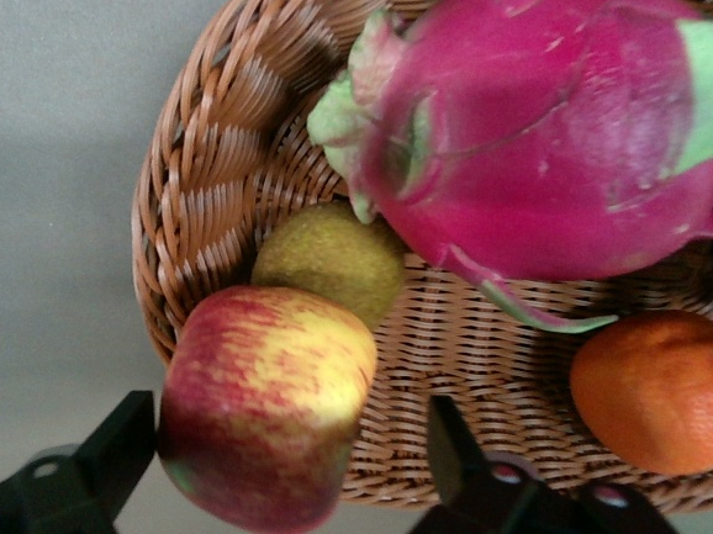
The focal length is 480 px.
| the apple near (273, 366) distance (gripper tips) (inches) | 1.9 |
